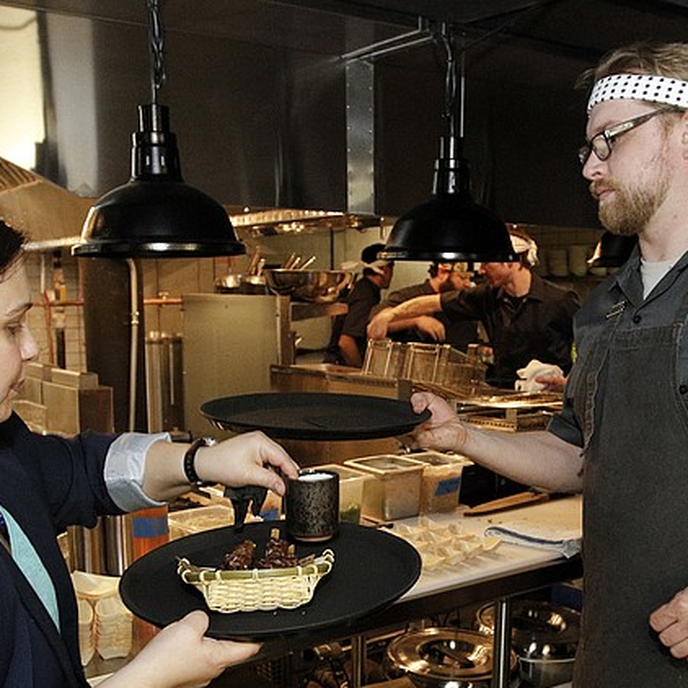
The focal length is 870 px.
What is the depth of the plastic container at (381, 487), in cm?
277.0
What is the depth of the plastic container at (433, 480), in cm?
289.6
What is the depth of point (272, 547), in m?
1.595
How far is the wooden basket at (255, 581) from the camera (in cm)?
144.6
